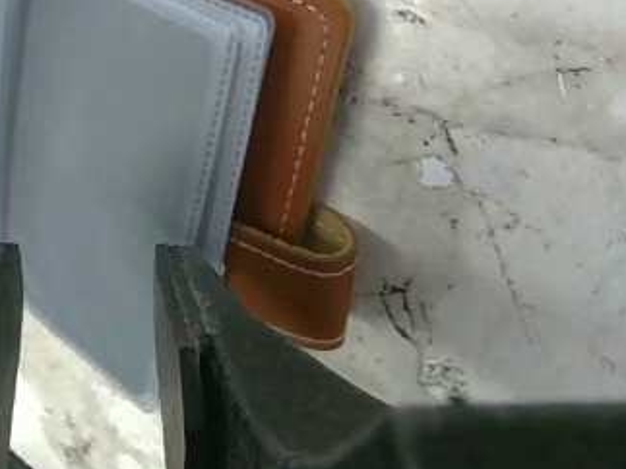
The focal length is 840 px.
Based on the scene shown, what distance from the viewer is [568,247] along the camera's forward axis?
0.147m

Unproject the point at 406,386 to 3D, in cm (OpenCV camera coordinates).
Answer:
(1.7, 2.9, 17.3)

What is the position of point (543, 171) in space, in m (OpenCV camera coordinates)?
(0.035, -0.010, 0.144)

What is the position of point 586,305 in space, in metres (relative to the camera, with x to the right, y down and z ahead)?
(0.043, 0.011, 0.150)

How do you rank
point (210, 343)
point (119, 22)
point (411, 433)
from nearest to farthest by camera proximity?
point (411, 433) < point (210, 343) < point (119, 22)

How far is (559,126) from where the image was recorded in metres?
0.140

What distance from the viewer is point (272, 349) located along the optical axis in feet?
0.321

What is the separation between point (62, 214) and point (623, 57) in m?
0.111

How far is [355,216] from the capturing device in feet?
0.532

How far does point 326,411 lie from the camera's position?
0.079m

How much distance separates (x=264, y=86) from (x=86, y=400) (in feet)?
0.377

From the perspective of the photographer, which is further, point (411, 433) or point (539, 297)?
point (539, 297)

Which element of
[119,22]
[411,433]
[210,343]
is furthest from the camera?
[119,22]

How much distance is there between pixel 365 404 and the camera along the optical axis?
0.084 metres

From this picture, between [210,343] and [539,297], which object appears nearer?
[210,343]

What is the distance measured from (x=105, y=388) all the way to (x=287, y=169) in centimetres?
9.5

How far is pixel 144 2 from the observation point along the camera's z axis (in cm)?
14.7

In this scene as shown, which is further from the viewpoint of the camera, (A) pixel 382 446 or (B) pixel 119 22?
(B) pixel 119 22

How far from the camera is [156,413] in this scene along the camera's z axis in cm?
21.0

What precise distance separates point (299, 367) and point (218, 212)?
67 mm

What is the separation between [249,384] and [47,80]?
0.105 m

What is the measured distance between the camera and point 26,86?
170mm

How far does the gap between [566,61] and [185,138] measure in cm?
6.4
